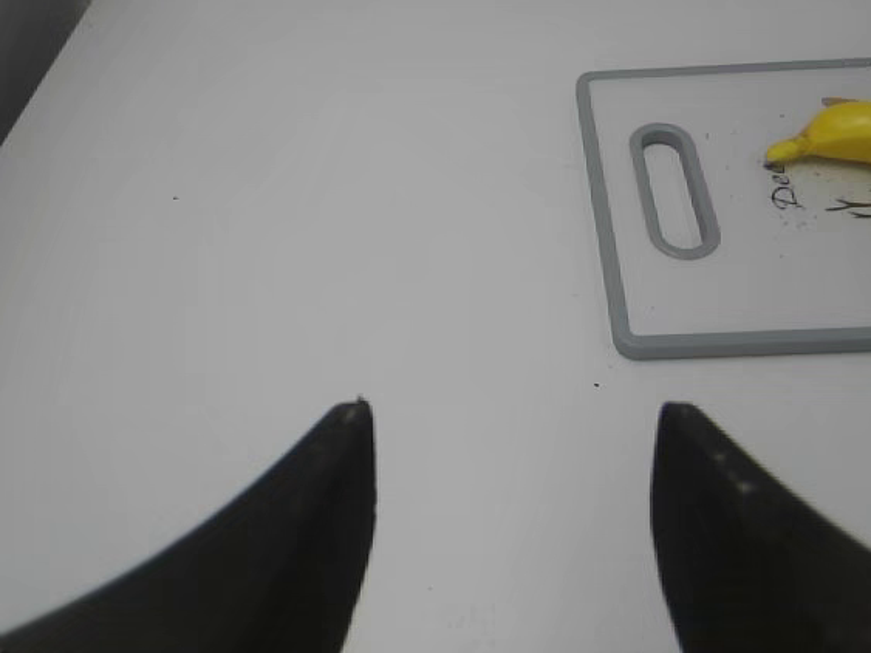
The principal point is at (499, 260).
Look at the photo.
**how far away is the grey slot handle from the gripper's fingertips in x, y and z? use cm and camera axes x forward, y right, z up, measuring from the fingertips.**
(36.7, 10.7, 11.2)

